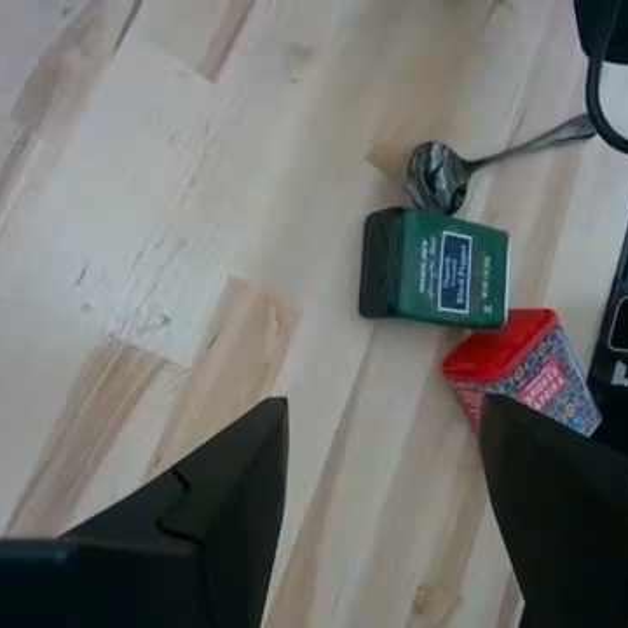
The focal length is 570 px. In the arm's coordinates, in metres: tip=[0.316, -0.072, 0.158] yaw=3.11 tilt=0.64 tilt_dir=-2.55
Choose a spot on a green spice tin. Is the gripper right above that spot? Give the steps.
Green spice tin: at (433, 255)
Going straight down, the gripper lands at: (165, 364)
Offset right in the picture ≈ 0.133 m
Offset up in the picture ≈ 0.054 m
Picture right, in the arm's axes = (cos(yaw), sin(yaw)) = (cos(3.11), sin(3.11)) = (-1.000, 0.032)
Picture up, in the arm's axes = (-sin(yaw), cos(yaw)) = (-0.032, -1.000)
Move = offset right × picture right + offset up × picture up = 0.133 × (-1.000, 0.032) + 0.054 × (-0.032, -1.000) = (-0.135, -0.050) m
Goal = tip + move = (0.316, -0.072) + (-0.135, -0.050) = (0.181, -0.122) m
Distance to move = √((-0.135)² + (-0.050)²) = 0.144 m
Lined up (within 0.02 m)? 0.144 ≥ 0.02, so no
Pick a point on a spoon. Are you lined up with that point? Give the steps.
Spoon: at (442, 171)
Going straight down, the gripper lands at: (165, 364)
Offset right in the picture ≈ 0.150 m
Offset up in the picture ≈ 0.105 m
Picture right, in the arm's axes = (cos(yaw), sin(yaw)) = (cos(3.11), sin(3.11)) = (-1.000, 0.032)
Picture up, in the arm's axes = (-sin(yaw), cos(yaw)) = (-0.032, -1.000)
Move = offset right × picture right + offset up × picture up = 0.150 × (-1.000, 0.032) + 0.105 × (-0.032, -1.000) = (-0.153, -0.100) m
Goal = tip + move = (0.316, -0.072) + (-0.153, -0.100) = (0.163, -0.172) m
Distance to move = √((-0.153)² + (-0.100)²) = 0.183 m
Lined up (within 0.02 m)? 0.183 ≥ 0.02, so no
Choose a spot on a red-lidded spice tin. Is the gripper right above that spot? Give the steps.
Red-lidded spice tin: at (515, 360)
Going straight down, the gripper lands at: (165, 364)
Offset right in the picture ≈ 0.176 m
Offset up in the picture ≈ -0.001 m
Picture right, in the arm's axes = (cos(yaw), sin(yaw)) = (cos(3.11), sin(3.11)) = (-1.000, 0.032)
Picture up, in the arm's axes = (-sin(yaw), cos(yaw)) = (-0.032, -1.000)
Move = offset right × picture right + offset up × picture up = 0.176 × (-1.000, 0.032) + (-0.001) × (-0.032, -1.000) = (-0.176, 0.007) m
Goal = tip + move = (0.316, -0.072) + (-0.176, 0.007) = (0.140, -0.065) m
Distance to move = √((-0.176)² + 0.007²) = 0.176 m
Lined up (within 0.02 m)? 0.176 ≥ 0.02, so no
